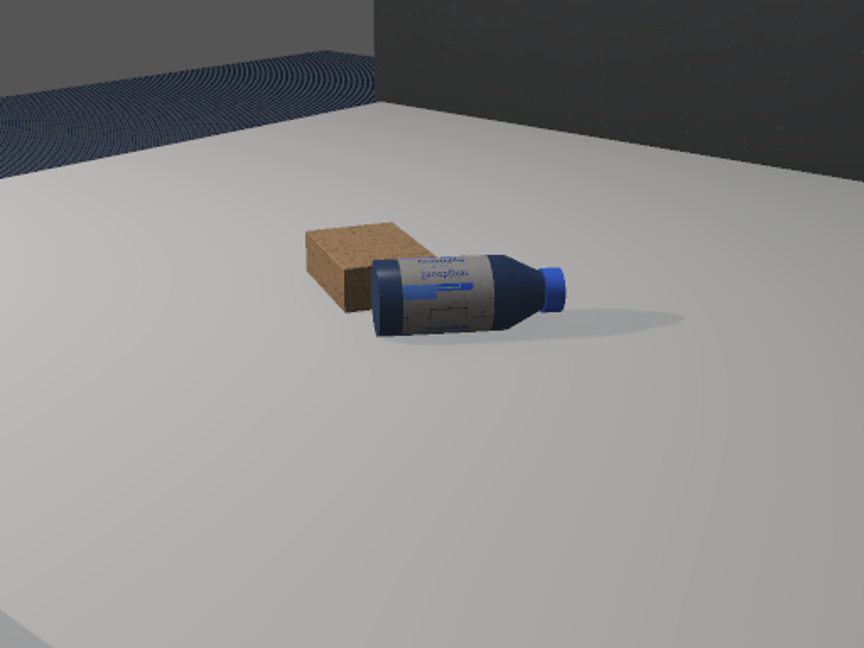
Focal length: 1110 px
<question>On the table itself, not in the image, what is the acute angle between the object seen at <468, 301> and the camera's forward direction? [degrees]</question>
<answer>~80 deg</answer>
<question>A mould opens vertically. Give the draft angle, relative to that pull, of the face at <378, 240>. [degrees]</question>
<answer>~90 deg</answer>
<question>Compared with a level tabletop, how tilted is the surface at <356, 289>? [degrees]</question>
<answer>~90 deg</answer>
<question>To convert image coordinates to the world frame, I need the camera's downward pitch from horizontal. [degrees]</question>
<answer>~22 deg</answer>
